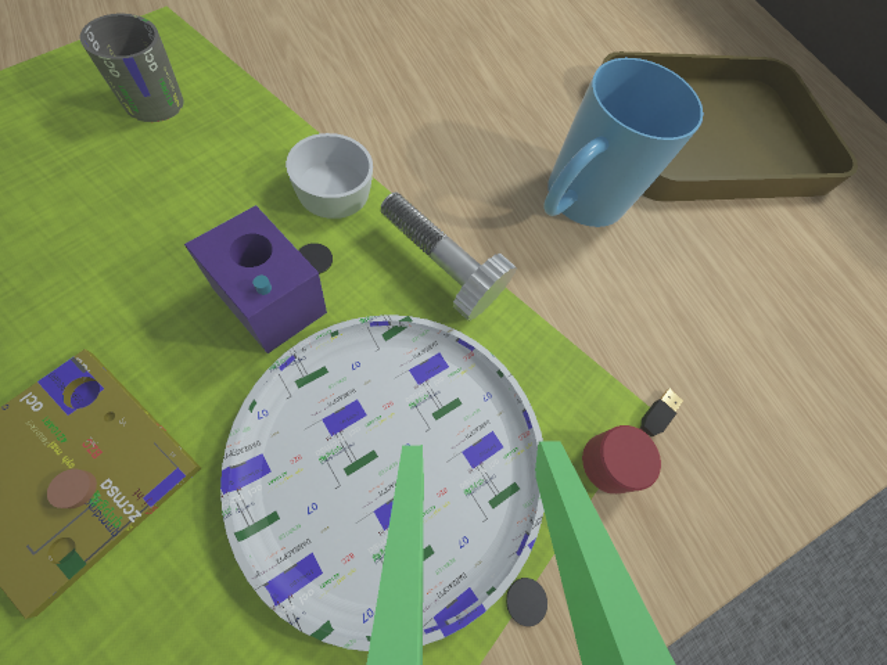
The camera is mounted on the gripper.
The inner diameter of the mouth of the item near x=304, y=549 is 0.18 m.
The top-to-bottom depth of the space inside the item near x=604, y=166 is 0.09 m.
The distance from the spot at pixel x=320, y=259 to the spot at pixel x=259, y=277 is 0.08 m.
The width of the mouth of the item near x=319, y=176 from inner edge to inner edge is 0.06 m.
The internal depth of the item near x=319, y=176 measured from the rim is 0.02 m.
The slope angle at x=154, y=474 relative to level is 0 deg.
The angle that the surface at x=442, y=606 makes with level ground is 24 deg.
